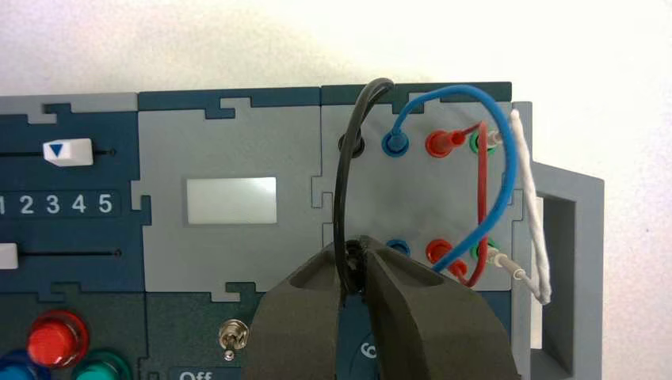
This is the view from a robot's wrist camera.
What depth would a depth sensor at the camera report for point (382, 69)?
26.3cm
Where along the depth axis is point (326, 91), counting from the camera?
17.8cm
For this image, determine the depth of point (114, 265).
18.6cm
